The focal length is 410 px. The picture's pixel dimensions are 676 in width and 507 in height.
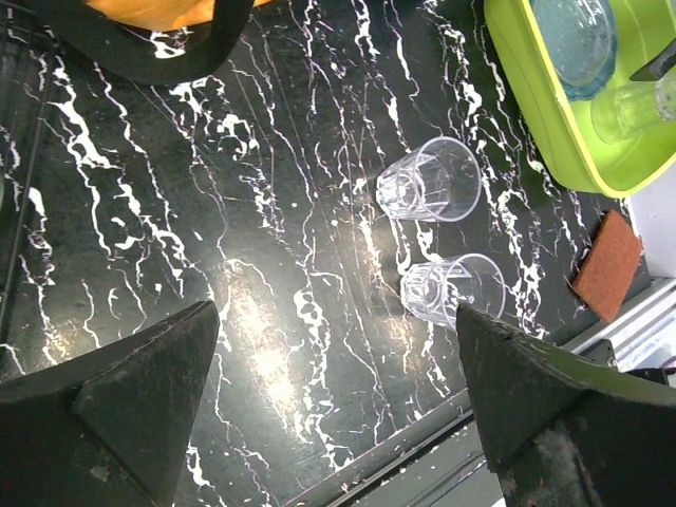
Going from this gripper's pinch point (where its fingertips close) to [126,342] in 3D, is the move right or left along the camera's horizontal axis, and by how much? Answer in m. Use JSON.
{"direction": "left", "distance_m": 0.051}

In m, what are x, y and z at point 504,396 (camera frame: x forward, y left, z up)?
(0.105, -0.042, -0.036)

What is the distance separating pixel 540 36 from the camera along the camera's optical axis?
47.1 cm

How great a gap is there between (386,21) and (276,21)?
0.448ft

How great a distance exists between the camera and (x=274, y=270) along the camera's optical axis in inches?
16.66

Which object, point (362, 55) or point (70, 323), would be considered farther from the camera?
point (362, 55)

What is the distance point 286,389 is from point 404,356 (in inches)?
5.71

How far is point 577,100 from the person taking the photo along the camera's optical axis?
1.884 ft

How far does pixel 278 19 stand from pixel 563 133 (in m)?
0.368

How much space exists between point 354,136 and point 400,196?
0.091 metres

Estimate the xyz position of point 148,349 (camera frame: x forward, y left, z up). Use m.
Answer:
(0.097, 0.045, -0.022)

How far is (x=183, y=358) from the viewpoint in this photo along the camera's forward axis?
11.7cm

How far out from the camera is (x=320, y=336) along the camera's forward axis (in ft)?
1.454

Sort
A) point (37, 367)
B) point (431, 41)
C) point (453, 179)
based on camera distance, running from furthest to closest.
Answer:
1. point (431, 41)
2. point (453, 179)
3. point (37, 367)

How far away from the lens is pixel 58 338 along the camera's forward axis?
34.6cm

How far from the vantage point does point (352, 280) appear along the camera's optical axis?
46.0 centimetres

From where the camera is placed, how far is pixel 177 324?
115 millimetres

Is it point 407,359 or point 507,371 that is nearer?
point 507,371

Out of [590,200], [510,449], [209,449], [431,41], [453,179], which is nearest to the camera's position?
[510,449]

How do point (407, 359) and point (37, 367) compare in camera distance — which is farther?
point (407, 359)

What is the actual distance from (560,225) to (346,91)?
371mm

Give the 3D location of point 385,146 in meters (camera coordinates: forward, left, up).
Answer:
(0.479, -0.053, 0.129)

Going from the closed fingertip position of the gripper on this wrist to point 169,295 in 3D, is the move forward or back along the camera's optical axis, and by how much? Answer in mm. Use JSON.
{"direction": "forward", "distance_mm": 233}

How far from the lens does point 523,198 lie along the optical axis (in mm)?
568

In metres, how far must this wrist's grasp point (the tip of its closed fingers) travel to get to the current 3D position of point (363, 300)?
0.318

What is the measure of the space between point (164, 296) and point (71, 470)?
332 mm

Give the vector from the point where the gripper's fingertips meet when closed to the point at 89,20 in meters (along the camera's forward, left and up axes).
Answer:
(0.124, 0.166, 0.178)
